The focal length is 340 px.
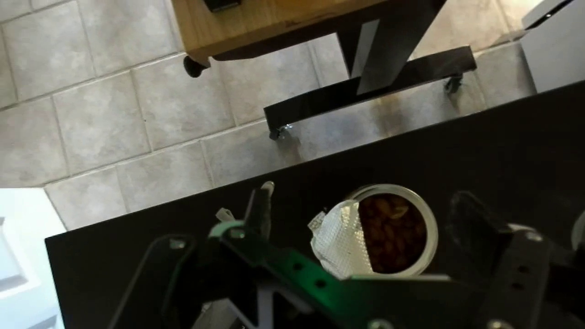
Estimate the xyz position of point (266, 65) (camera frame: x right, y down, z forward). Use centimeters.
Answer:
(-9.7, -34.0, 112.8)

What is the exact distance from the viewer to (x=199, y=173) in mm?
1130

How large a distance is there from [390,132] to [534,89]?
46.1 centimetres

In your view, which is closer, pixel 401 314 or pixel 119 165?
pixel 401 314

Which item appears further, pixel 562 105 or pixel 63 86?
pixel 63 86

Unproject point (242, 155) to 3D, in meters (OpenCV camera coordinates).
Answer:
(-0.174, -0.035, 1.118)

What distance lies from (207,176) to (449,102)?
2.703 feet

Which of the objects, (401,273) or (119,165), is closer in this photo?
(401,273)

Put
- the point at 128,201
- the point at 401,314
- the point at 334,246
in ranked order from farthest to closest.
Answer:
the point at 128,201 → the point at 334,246 → the point at 401,314

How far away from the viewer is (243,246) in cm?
10.8

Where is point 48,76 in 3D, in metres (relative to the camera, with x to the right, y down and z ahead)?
(-0.898, -0.325, 1.222)

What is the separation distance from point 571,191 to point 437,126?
143 millimetres

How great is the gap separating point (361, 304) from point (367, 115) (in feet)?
3.46

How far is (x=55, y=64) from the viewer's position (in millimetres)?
1221

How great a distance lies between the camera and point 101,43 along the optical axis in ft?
3.95

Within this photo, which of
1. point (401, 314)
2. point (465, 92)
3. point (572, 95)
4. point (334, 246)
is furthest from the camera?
point (465, 92)

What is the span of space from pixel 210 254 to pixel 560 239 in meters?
0.37

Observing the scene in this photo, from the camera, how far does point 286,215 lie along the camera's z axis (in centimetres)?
36.2

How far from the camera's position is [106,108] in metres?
1.18

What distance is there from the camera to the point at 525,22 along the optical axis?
1024 millimetres

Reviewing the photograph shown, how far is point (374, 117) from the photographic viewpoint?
3.562 feet

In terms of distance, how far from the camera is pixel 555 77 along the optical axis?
3.104 ft

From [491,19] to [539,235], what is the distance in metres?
1.20
